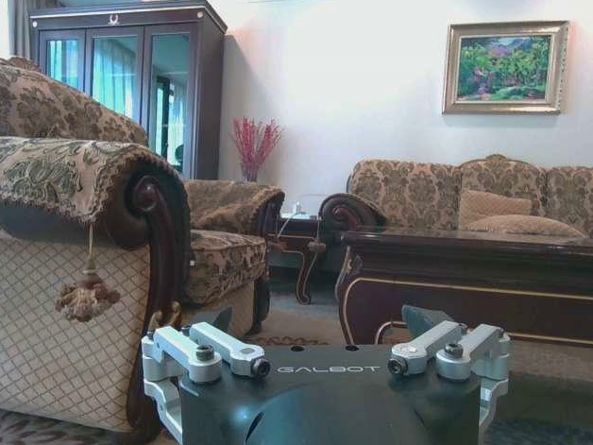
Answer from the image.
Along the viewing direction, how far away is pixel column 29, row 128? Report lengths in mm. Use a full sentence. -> The distance from the camera to pixel column 29, row 128 is 1125 millimetres.
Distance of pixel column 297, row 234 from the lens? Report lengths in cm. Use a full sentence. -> Along the camera's viewing axis, pixel column 297, row 234 is 217.5 centimetres out.
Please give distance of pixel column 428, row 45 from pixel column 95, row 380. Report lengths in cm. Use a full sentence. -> Taking depth into account, pixel column 428, row 45 and pixel column 95, row 380 are 298.9 centimetres apart.
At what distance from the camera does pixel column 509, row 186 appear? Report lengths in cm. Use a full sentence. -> The z-distance from the camera to pixel column 509, row 186 is 243.7 centimetres.
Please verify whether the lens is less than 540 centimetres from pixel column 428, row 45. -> yes
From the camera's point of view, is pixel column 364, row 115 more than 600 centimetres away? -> no
